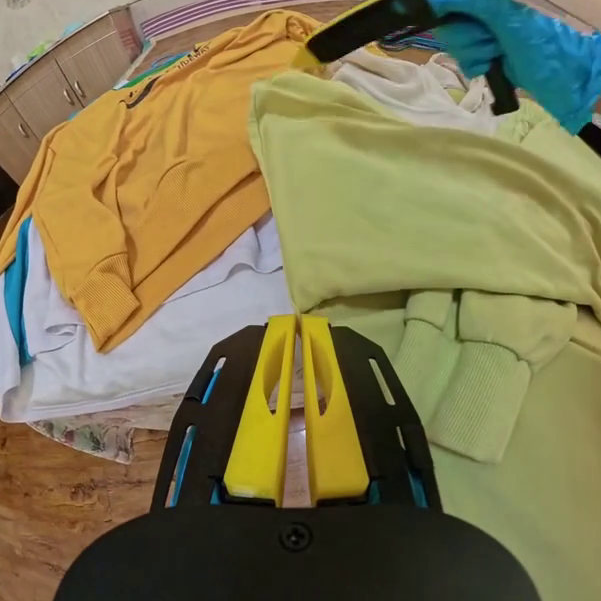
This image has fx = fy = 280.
is the point at (134, 325) nearer to camera compared to the point at (518, 418)
Options: No | Yes
No

how about the point at (518, 352), is it farther than 30 cm from the camera
Options: No | Yes
No

nearer the camera? the point at (460, 442) or the point at (101, 234)
Options: the point at (460, 442) | the point at (101, 234)
the point at (460, 442)

When you look at this photo, can you tell me which of the two, the point at (465, 510) or the point at (77, 346), is positioned farther away from the camera that took it?
Options: the point at (77, 346) | the point at (465, 510)
the point at (77, 346)

Not the pixel distance, the real one: how far is the point at (465, 510) from the point at (518, 418)?
Options: 7.4 cm | 3.6 cm | 5.2 cm
7.4 cm

